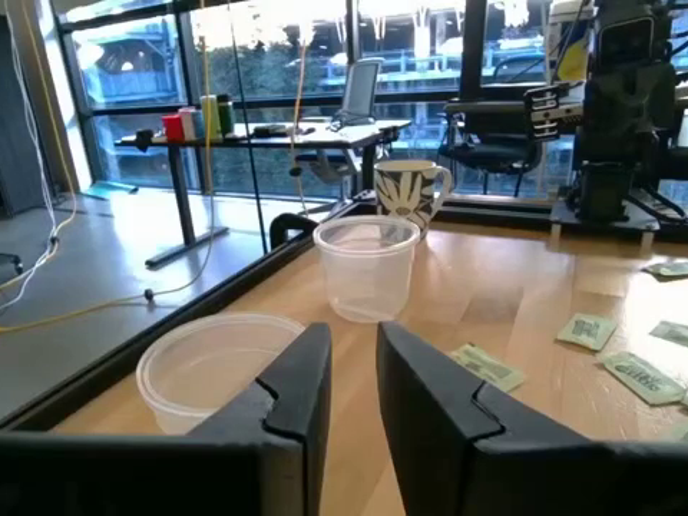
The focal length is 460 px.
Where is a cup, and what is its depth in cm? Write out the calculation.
Pixel: (403, 181)
Endpoints: (376, 171), (440, 206)
Span in the image = sqrt((440 - 376)**2 + (206 - 171)**2) = 73 px
Physical span ~ 10.5 cm
Depth = focal length * physical span / span in the image = 460 * 10.5 / 73 = 66.2 cm
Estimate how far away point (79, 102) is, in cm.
461.0
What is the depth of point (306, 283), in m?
0.564
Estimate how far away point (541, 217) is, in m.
0.673
